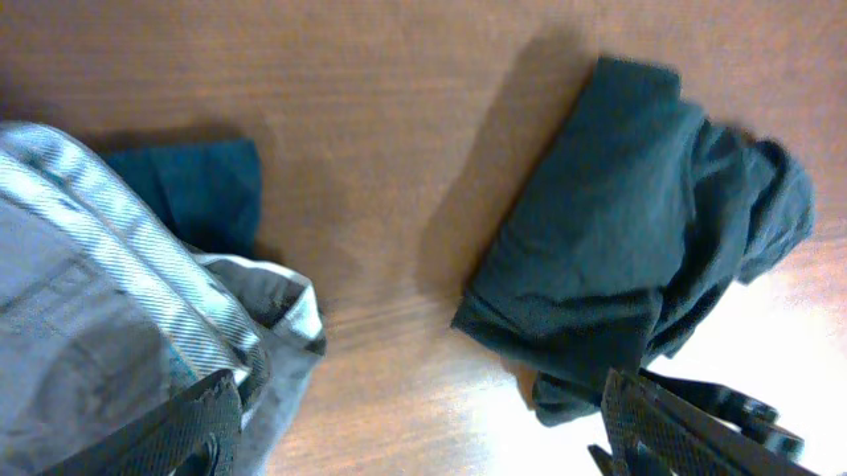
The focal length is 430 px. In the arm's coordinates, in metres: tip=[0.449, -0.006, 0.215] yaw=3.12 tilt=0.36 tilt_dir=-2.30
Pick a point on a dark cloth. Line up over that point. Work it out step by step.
Dark cloth: at (195, 180)
Going straight down, the gripper lands at: (349, 228)
Gap right in the picture: about -0.095 m
Gap up in the picture: about 0.037 m
Picture right, in the arm's axes = (cos(yaw), sin(yaw)) = (cos(3.12), sin(3.12)) = (-1.000, 0.022)
Picture up, in the arm's axes = (-sin(yaw), cos(yaw)) = (-0.022, -1.000)
Move = gap right * picture right + gap up * picture up = -0.095 * (-1.000, 0.022) + 0.037 * (-0.022, -1.000) = (0.094, -0.039) m
Goal = tip + move = (0.449, -0.006) + (0.094, -0.039) = (0.543, -0.045) m
Distance to move = sqrt(0.094^2 + (-0.039)^2) = 0.102 m
Lined up to begin with (within 0.02 m)? 0.102 >= 0.02, so no
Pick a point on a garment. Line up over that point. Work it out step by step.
Garment: at (663, 210)
Going straight down, the gripper lands at: (349, 228)
Gap right in the picture: about 0.221 m
Gap up in the picture: about 0.015 m
Picture right, in the arm's axes = (cos(yaw), sin(yaw)) = (cos(3.12), sin(3.12)) = (-1.000, 0.022)
Picture up, in the arm's axes = (-sin(yaw), cos(yaw)) = (-0.022, -1.000)
Move = gap right * picture right + gap up * picture up = 0.221 * (-1.000, 0.022) + 0.015 * (-0.022, -1.000) = (-0.221, -0.010) m
Goal = tip + move = (0.449, -0.006) + (-0.221, -0.010) = (0.228, -0.016) m
Distance to move = sqrt((-0.221)^2 + (-0.010)^2) = 0.221 m
Lined up to begin with (within 0.02 m)? 0.221 >= 0.02, so no
